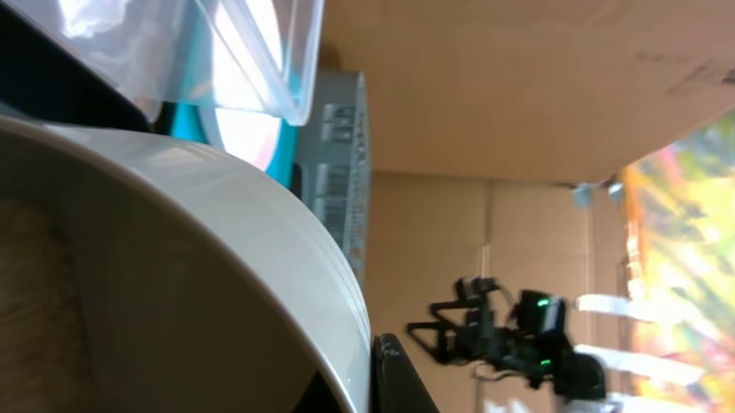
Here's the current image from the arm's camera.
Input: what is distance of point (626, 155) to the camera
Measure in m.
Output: 0.945 meters
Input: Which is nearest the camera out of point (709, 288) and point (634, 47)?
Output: point (634, 47)
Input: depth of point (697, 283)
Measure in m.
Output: 1.145 meters
